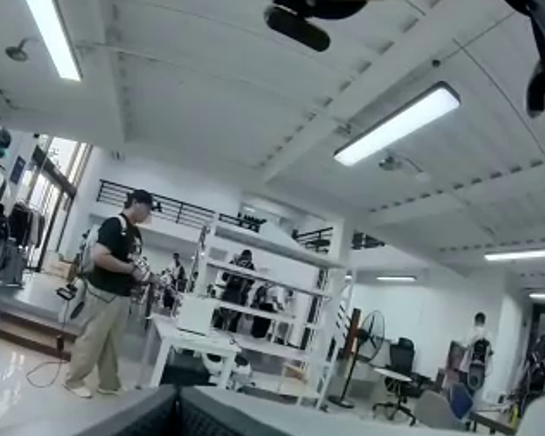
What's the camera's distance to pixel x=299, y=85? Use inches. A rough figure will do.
89 in.
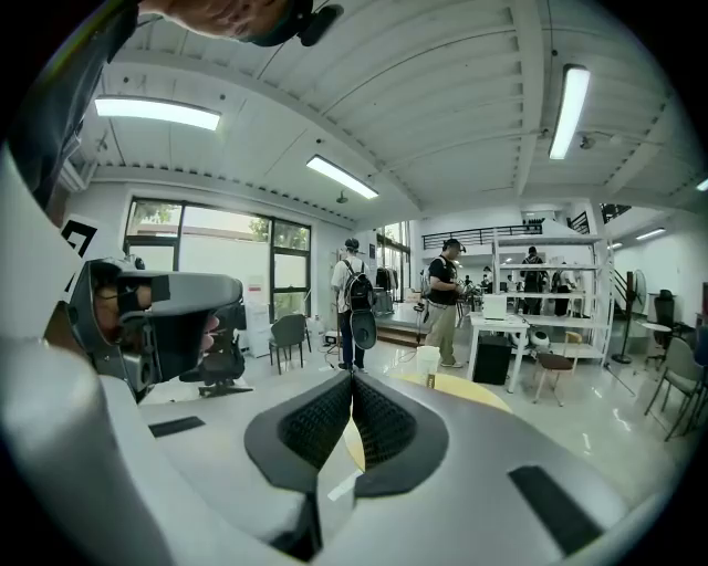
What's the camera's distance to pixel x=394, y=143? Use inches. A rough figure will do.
65 in.
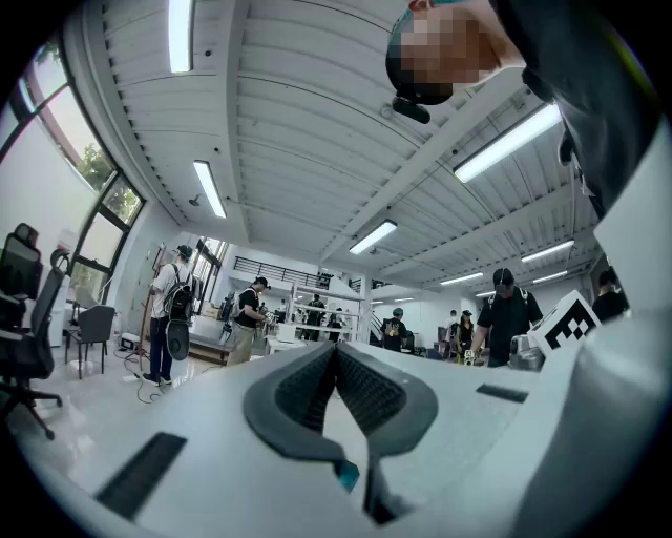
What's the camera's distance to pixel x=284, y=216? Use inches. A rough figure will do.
109 in.
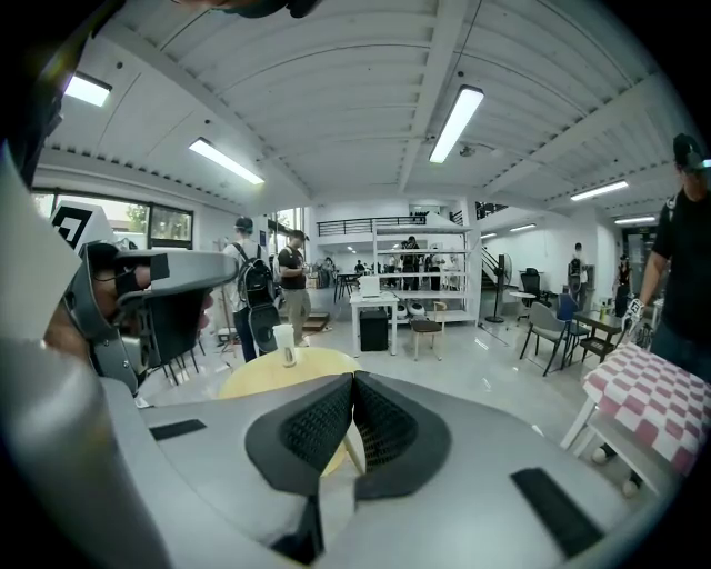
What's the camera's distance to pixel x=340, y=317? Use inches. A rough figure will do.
154 in.
